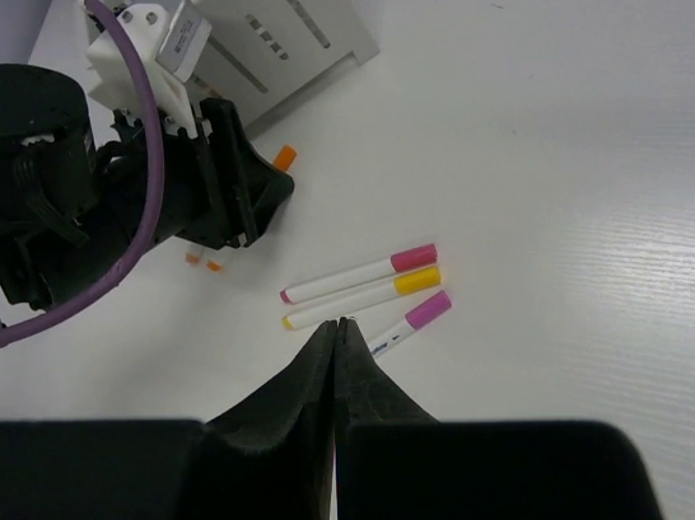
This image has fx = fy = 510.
The camera is separated from the spot at pixel (679, 445) by two hundred forty-eight millimetres.
Between the spot at pixel (612, 290) and the spot at pixel (18, 155), the nearer to the camera turns out to be the spot at pixel (18, 155).
The spot at pixel (568, 109) appears at a camera distance of three hundred twenty-five millimetres.
The spot at pixel (443, 164) has a depth from the camera of three hundred fifty-six millimetres.
